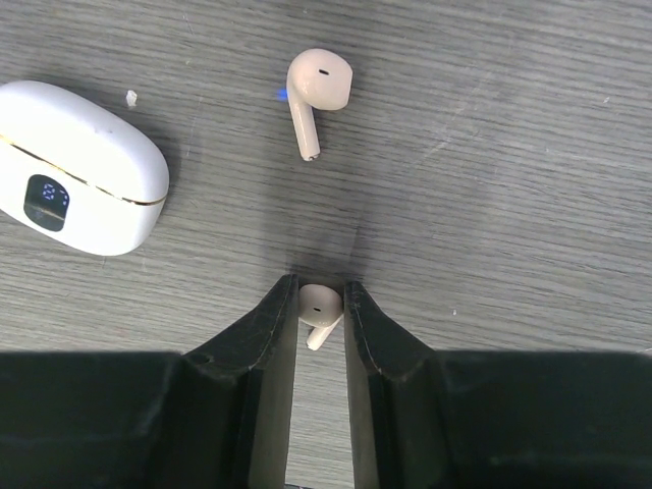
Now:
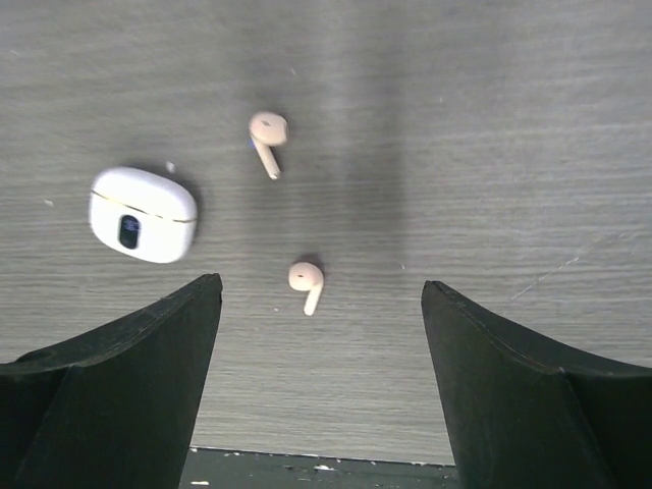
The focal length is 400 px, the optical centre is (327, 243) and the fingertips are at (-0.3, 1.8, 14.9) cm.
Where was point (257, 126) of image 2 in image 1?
[306, 72]
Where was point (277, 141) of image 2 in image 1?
[332, 104]
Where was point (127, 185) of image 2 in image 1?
[48, 123]
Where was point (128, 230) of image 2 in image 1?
[45, 199]
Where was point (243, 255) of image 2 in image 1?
[233, 255]
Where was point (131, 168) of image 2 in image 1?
[57, 89]
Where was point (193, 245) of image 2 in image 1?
[153, 228]
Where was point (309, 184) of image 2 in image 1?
[357, 179]
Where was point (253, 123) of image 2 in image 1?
[300, 65]
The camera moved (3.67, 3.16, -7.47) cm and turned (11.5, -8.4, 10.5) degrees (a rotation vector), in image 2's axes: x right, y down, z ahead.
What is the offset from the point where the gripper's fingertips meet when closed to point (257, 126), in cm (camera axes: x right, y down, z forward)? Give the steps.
In image 1: (306, 72)
Lens distortion: small
Without the rotation = (306, 72) rotated by (-11.5, 8.4, -10.5) degrees = (342, 161)
Disparity in x = 342 − 257 = 85 px
Pixels from centre = 342 − 327 = 15 px
Depth = (focal length × move right − pixels from centre × move ahead) ÷ disparity = (400 × 3.67 − 15 × (-7.47)) ÷ 85 = (1468 − (-112.05)) ÷ 85 = 1580.05 ÷ 85 = 18.6 cm
Right of the camera = (x − centre x) × depth ÷ focal length = (257 − 327) × 18.6 ÷ 400 = -3.3 cm
Down from the camera = (y − centre y) × depth ÷ focal length = (126 − 243) × 18.6 ÷ 400 = -5.4 cm
From the fingertips = (right, down, depth) − fingertips = (-3.3, -5.4, 18.6) − (-0.3, 1.8, 14.9) = (-3.0, -7.2, 3.7) cm
Would the fingertips close on that exact spot? no
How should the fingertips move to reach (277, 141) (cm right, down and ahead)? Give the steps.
In image 1: (332, 104)
Lens distortion: small
Without the rotation = (332, 104) rotated by (-11.5, 8.4, -10.5) degrees = (372, 184)
Disparity in x = 372 − 277 = 95 px
Pixels from centre = 372 − 327 = 45 px
Depth = (focal length × move right − pixels from centre × move ahead) ÷ disparity = (400 × 3.67 − 45 × (-7.47)) ÷ 95 = (1468 − (-336.15)) ÷ 95 = 1804.15 ÷ 95 = 19.0 cm
Right of the camera = (x − centre x) × depth ÷ focal length = (277 − 327) × 19.0 ÷ 400 = -2.4 cm
Down from the camera = (y − centre y) × depth ÷ focal length = (141 − 243) × 19.0 ÷ 400 = -4.8 cm
From the fingertips = (right, down, depth) − fingertips = (-2.4, -4.8, 19.0) − (-0.3, 1.8, 14.9) = (-2.1, -6.6, 4.1) cm
Would the fingertips close on that exact spot? no
